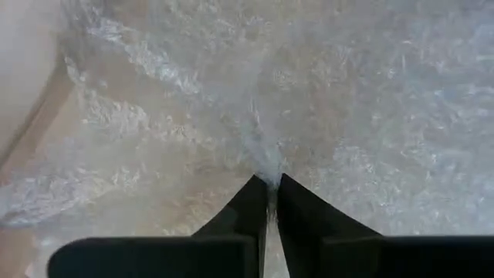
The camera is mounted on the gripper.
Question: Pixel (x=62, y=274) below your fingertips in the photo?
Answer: Yes

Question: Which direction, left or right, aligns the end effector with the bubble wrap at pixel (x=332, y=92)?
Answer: Right

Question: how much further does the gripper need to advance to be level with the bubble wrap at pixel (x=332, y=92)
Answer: 40 mm

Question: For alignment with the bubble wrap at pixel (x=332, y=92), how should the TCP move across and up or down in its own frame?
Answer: 35 mm right and 35 mm up

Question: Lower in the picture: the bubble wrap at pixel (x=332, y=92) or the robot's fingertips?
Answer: The robot's fingertips

